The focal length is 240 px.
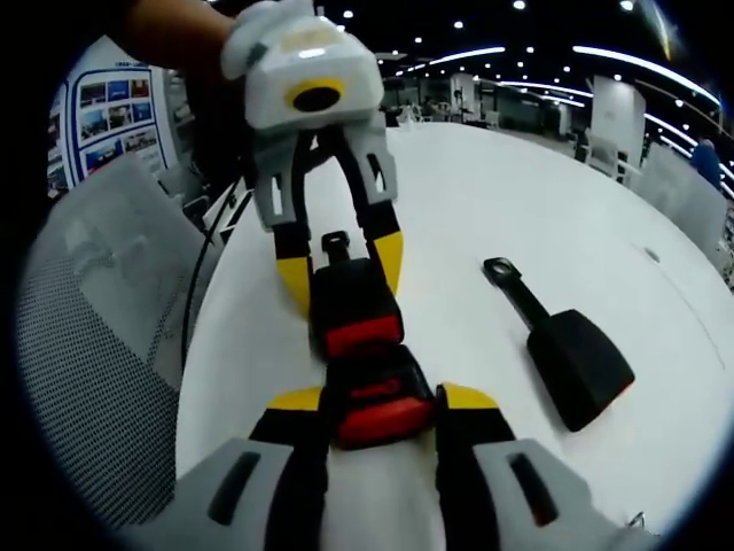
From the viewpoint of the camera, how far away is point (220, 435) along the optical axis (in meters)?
0.10

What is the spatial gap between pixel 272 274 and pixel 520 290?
21.5 centimetres

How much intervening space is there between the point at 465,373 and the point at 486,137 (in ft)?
3.46

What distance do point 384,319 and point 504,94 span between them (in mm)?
6332

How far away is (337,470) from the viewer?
92 millimetres

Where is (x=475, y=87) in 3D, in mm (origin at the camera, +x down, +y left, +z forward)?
(-4467, -2314, 3868)

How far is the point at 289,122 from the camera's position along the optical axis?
10.3 cm

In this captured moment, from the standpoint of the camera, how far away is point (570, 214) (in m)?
0.28

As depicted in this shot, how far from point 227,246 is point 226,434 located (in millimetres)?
237

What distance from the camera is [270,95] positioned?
3.22 inches

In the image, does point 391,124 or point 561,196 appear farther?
point 391,124

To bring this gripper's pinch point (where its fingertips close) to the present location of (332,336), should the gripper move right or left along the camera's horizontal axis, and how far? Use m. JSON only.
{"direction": "left", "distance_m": 0.026}

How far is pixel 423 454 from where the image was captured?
96 millimetres

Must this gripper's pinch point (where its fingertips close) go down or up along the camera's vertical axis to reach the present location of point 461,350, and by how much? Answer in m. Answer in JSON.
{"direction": "up", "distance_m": 0.020}

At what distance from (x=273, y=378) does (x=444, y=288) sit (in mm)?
138

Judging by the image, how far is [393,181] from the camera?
0.15 meters

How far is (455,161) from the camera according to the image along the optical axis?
479 millimetres

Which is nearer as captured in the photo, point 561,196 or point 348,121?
point 348,121

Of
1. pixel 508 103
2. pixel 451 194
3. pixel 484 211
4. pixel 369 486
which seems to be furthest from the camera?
pixel 508 103

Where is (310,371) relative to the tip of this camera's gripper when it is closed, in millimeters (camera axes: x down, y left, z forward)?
(-8, 43, 12)

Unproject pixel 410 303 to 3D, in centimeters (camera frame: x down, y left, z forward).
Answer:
(1.5, -2.6, 17.4)

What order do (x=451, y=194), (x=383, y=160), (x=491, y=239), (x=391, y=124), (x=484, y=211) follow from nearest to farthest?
(x=383, y=160), (x=491, y=239), (x=484, y=211), (x=451, y=194), (x=391, y=124)

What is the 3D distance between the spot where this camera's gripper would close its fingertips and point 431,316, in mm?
64

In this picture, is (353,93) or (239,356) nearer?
(353,93)

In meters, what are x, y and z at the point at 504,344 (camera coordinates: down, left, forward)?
(0.040, -0.084, 0.138)

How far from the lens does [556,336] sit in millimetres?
109

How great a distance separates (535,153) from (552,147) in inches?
187.73
